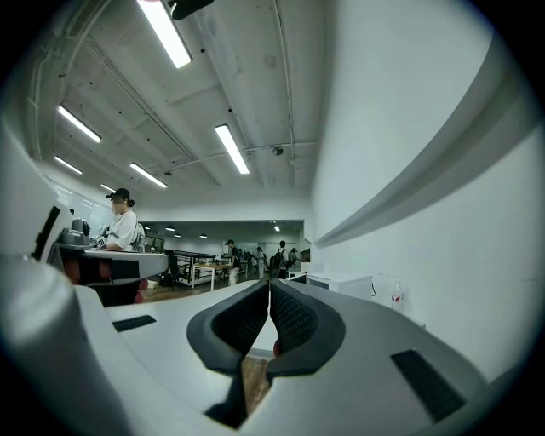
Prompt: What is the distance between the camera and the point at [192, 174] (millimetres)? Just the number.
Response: 3560

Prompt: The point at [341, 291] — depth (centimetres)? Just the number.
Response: 56.8

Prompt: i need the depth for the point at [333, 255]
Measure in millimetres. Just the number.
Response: 1901

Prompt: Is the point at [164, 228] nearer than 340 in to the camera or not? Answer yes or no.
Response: Yes

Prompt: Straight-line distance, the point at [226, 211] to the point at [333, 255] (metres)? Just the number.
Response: 3.018

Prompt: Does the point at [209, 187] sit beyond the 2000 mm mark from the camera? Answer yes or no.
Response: Yes

